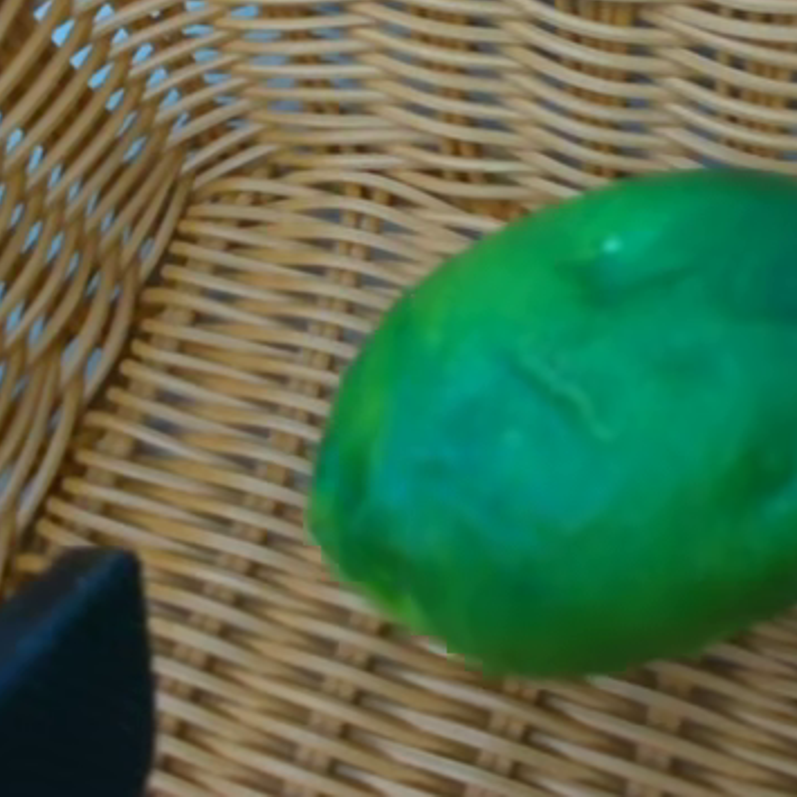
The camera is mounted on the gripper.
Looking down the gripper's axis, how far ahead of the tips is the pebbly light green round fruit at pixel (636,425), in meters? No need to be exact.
Around 0.04m forward.

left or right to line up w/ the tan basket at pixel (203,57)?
It's left for the tan basket at pixel (203,57).

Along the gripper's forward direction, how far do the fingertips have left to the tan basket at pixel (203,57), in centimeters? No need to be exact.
Roughly 13cm ahead of the tips.

